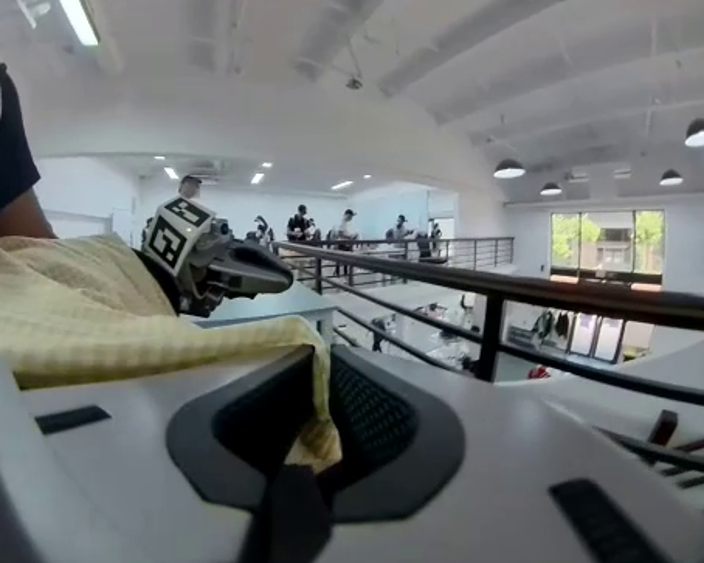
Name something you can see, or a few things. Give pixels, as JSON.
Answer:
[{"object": "cloth", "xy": [64, 306]}]

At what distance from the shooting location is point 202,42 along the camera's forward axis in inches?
61.57

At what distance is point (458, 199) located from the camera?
17.357ft

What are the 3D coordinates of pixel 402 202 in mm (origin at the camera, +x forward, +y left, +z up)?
(5696, -1320, 1974)

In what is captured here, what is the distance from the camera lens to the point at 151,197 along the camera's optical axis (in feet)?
15.165

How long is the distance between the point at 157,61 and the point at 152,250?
3.975 m

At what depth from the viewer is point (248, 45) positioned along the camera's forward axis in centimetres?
172.5

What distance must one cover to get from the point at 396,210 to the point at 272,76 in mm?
4105

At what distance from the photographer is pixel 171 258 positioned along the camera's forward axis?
23.8cm

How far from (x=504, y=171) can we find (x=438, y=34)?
2494mm

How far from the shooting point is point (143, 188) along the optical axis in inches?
174.44

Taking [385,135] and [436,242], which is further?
[436,242]

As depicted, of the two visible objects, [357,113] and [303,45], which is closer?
[303,45]

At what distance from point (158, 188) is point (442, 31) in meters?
7.053

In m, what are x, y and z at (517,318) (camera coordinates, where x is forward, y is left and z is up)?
(8.964, -6.798, -1.763)

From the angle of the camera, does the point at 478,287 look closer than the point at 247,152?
Yes

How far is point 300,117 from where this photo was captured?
2.996 m

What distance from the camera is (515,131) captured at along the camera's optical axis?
160.58 inches
